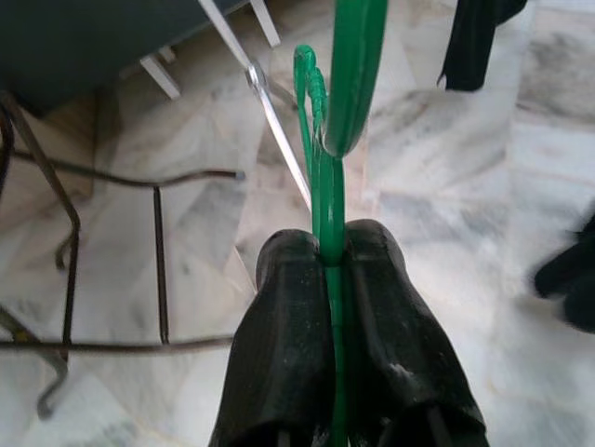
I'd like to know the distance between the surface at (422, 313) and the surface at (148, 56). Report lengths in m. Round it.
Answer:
1.14
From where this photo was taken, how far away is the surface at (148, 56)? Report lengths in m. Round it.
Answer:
1.02
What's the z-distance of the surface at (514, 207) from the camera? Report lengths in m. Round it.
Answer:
0.73
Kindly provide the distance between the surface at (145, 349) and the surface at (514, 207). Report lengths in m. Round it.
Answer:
0.73
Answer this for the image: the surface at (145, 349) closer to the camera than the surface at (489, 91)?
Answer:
Yes.
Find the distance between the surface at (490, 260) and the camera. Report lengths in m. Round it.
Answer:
0.70
